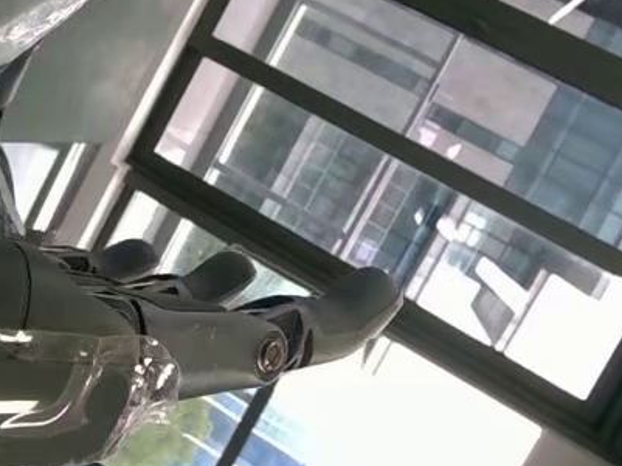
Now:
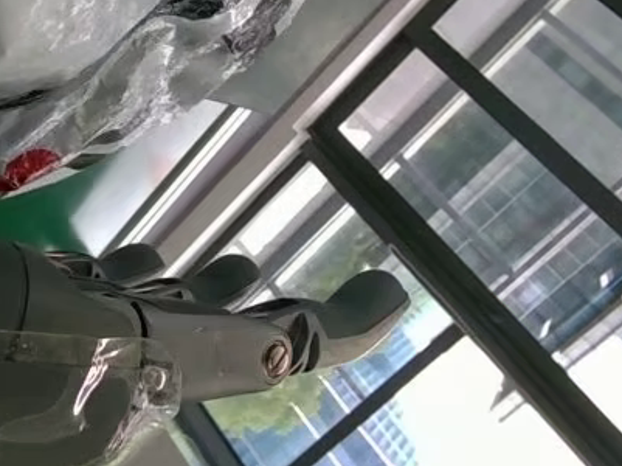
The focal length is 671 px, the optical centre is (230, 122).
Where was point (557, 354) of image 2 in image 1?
[402, 290]
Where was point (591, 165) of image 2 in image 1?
[380, 119]
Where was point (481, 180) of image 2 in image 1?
[293, 163]
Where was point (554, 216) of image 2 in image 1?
[362, 176]
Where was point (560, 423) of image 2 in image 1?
[423, 348]
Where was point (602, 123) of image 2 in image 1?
[378, 80]
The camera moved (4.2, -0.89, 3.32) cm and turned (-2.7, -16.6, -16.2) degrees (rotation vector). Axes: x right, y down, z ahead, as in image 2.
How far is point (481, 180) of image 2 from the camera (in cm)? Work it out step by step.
In image 1: (293, 163)
Lens distortion: small
With the camera's turn undone = (293, 163) rotated by (2.7, 16.6, 16.2) degrees = (487, 179)
Shift in x = 487 - 481 = 6 px, too small to triangulate
Estimated depth ≈ 237.2 cm
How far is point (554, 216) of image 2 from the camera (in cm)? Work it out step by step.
In image 1: (362, 176)
Lens distortion: small
With the camera's turn undone = (362, 176) rotated by (2.7, 16.6, 16.2) degrees = (560, 216)
Shift in x = 560 - 554 = 6 px, too small to triangulate
Estimated depth ≈ 224.1 cm
